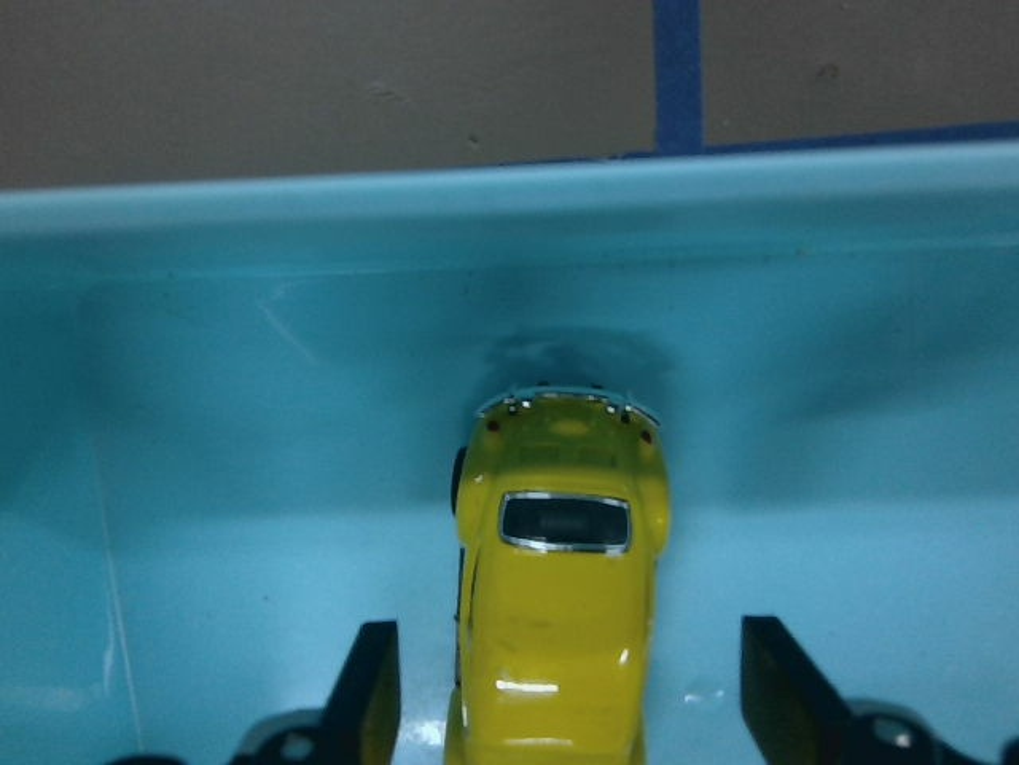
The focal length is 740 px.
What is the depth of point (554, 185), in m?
0.071
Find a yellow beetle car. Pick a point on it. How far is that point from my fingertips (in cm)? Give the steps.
Where the fingertips would meet: pixel (568, 654), depth: about 16.0 cm
Yellow beetle car: pixel (561, 485), depth: about 14.2 cm
Ahead = object depth - fingertip depth = 14.2 - 16.0 = -1.8 cm
Right of the fingertips: about -0.3 cm
Down from the fingertips: about -3.9 cm
Straight-line distance = sqrt(ahead^2 + right^2 + down^2) = sqrt((-1.8)^2 + (-0.3)^2 + (-3.9)^2) = 4.3 cm
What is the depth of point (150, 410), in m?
0.180
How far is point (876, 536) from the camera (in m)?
0.176
